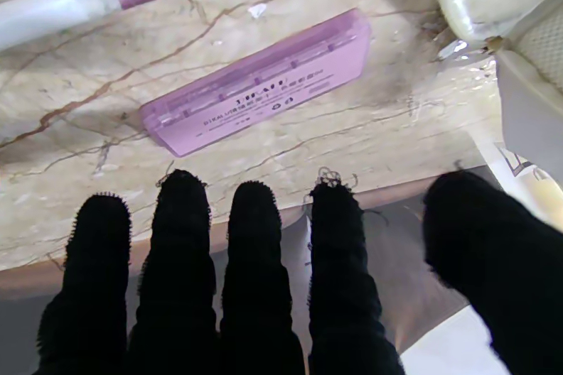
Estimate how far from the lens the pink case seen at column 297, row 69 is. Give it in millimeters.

Around 197 mm.

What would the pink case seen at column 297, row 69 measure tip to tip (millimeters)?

Probably 122 mm.

